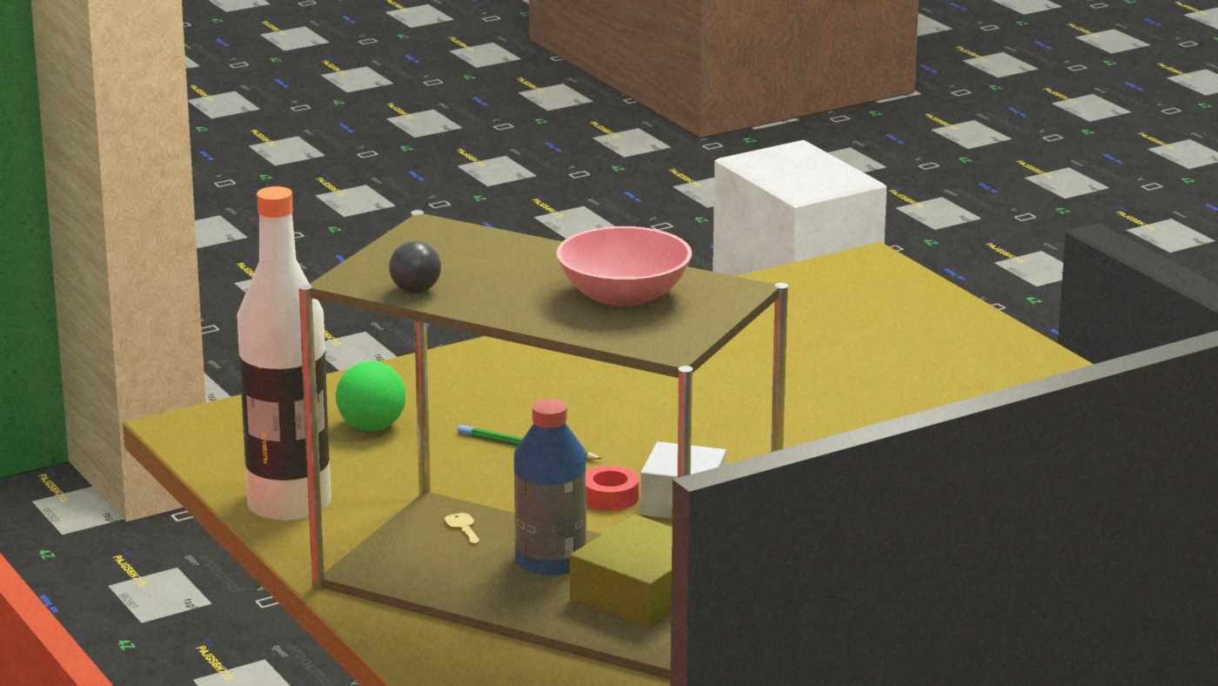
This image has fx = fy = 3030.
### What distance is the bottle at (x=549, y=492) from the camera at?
The depth is 8 ft.

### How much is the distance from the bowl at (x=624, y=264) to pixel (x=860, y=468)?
It's about 2 ft.

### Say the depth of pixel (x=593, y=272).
8 ft, roughly.

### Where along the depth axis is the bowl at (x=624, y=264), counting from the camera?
I'd estimate 8 ft.

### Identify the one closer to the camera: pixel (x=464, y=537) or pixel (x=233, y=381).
It looks like pixel (x=464, y=537) is nearer.

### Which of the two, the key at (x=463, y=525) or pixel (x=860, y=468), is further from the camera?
Farther: the key at (x=463, y=525)

